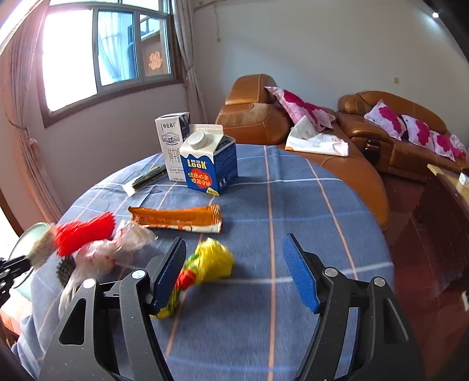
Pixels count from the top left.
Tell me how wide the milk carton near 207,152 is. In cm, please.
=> About 9.3 centimetres.
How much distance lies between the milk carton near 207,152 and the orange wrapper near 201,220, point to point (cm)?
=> About 9.9 centimetres.
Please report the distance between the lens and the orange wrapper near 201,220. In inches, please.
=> About 9.4 inches.
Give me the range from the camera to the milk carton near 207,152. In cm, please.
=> About 26.3 centimetres.
